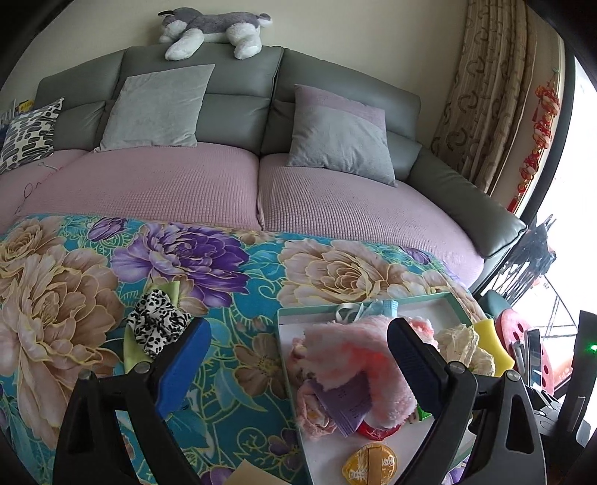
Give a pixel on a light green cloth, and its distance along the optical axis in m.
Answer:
(134, 351), 0.167 m

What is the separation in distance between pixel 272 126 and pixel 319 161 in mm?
300

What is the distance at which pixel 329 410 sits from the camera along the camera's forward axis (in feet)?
0.511

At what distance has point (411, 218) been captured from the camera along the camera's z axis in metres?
0.592

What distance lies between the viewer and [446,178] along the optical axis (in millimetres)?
849

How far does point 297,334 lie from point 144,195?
398mm

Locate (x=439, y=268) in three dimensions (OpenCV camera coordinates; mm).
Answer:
(305, 25, 426)

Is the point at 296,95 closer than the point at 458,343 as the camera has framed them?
No

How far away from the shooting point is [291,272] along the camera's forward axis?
0.321 metres

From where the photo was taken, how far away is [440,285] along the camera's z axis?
1.239 feet

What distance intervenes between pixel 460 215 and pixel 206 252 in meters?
0.897

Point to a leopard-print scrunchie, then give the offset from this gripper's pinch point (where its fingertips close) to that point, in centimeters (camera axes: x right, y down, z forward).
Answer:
[156,320], offset (-12.7, 2.3, 4.3)

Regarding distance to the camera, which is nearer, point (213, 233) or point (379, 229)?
point (213, 233)

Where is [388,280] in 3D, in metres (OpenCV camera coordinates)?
(0.150, 0.039, 0.358)

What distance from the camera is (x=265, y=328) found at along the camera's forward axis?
0.807ft

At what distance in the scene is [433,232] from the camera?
0.577 meters

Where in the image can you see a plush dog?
(212, 29)

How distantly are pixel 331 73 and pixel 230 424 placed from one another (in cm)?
116.6

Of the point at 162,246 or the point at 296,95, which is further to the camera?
the point at 296,95

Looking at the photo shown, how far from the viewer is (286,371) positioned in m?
0.183

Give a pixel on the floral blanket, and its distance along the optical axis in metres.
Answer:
[156,261], 0.270 metres

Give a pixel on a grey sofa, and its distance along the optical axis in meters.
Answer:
(238, 93), 0.743 meters
